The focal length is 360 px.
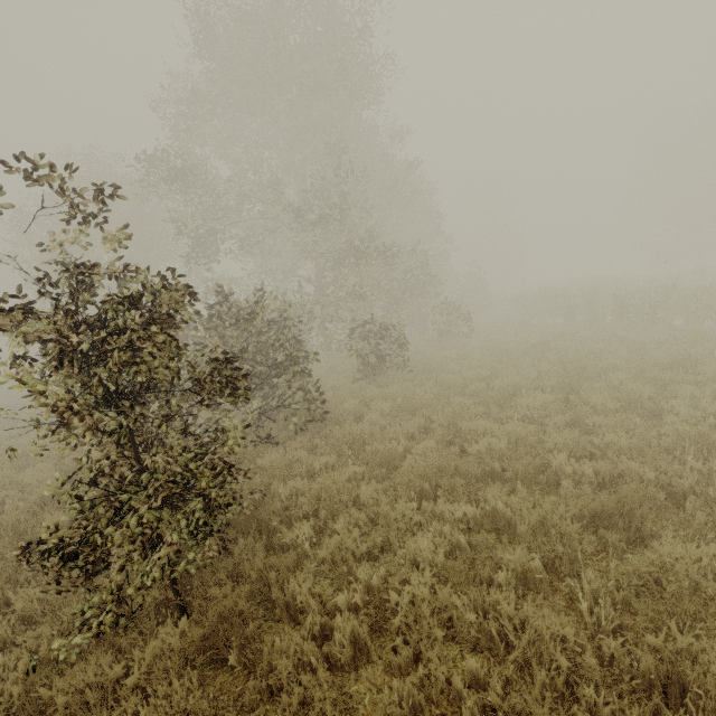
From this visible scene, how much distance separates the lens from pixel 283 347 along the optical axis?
8.31m

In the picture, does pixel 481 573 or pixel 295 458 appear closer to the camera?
pixel 481 573

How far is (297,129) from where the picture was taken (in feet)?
54.2

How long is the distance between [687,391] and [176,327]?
29.2 ft

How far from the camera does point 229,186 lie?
16.8 m

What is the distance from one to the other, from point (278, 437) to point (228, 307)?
3401 millimetres

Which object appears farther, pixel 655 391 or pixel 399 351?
pixel 399 351

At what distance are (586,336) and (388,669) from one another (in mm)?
14038

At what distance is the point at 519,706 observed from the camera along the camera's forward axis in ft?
7.42

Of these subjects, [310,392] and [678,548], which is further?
[310,392]

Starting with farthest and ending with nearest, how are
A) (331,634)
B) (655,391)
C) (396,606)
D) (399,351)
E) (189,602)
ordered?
(399,351) > (655,391) > (189,602) > (331,634) > (396,606)

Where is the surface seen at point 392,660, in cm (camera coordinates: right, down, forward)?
(29, 257, 304)

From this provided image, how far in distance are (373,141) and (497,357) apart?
50.1 ft

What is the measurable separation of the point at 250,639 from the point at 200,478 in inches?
69.3

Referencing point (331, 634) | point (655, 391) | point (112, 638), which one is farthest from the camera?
point (655, 391)

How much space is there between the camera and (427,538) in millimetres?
4332

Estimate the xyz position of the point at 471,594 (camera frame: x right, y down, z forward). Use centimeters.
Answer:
(106, 220, 333)

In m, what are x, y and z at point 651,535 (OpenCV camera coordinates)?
(3.35, 2.02, 4.08)

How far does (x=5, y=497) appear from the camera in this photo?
7395 millimetres

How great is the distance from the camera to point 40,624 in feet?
12.6

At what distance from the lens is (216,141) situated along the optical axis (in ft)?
67.1

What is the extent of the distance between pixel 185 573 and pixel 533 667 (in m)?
3.47

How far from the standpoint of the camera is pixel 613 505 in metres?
3.99
